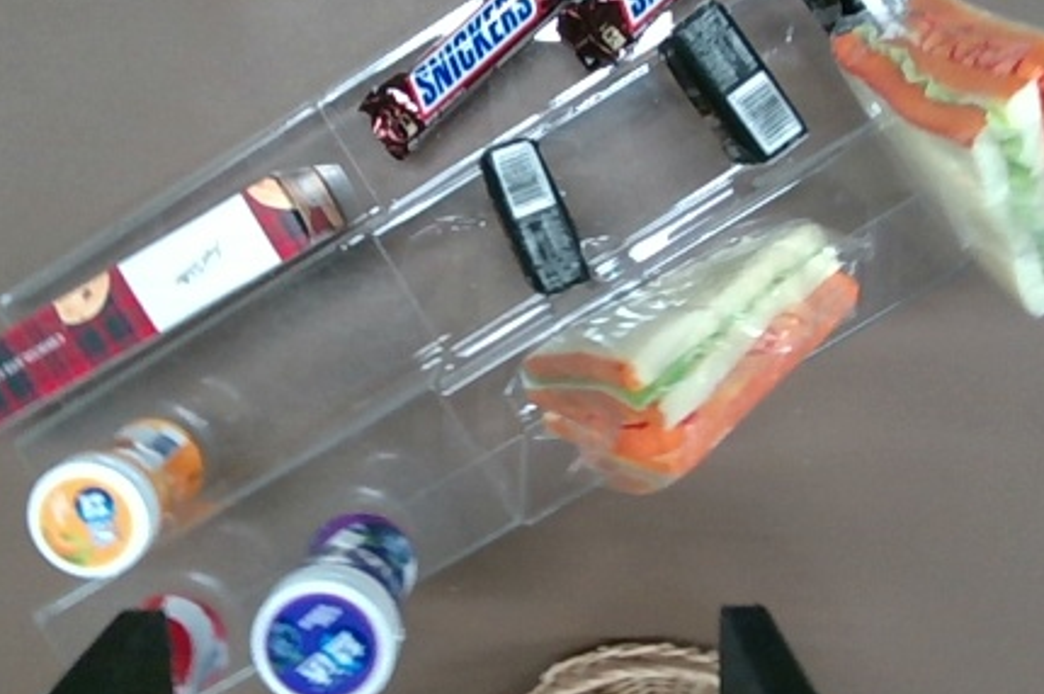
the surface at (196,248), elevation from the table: 0.11 metres
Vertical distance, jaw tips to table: 0.42 metres
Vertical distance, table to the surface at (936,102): 0.22 metres
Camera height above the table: 0.57 metres
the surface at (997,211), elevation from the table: 0.22 metres
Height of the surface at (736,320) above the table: 0.21 metres
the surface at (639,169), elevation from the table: 0.00 metres
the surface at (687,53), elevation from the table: 0.14 metres
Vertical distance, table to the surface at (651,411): 0.25 metres
